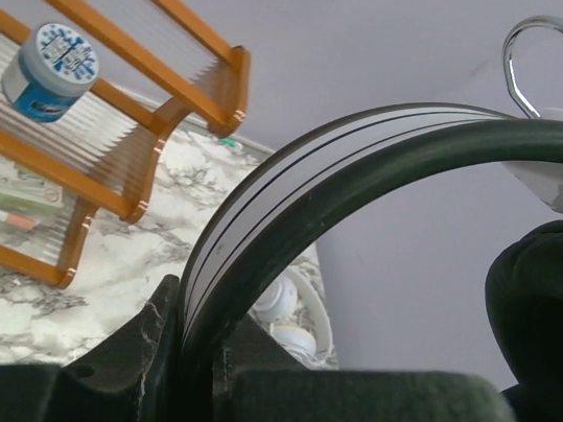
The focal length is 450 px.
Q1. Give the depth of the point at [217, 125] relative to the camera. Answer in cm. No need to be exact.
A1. Depth: 40 cm.

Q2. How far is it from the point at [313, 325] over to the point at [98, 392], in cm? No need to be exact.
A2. Approximately 88 cm.

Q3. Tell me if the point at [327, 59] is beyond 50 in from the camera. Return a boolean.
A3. false

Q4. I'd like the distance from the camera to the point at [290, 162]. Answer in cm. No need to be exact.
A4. Depth: 10 cm.

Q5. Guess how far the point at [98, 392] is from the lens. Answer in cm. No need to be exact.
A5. That's 4 cm.

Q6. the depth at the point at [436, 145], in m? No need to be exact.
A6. The depth is 0.09 m.

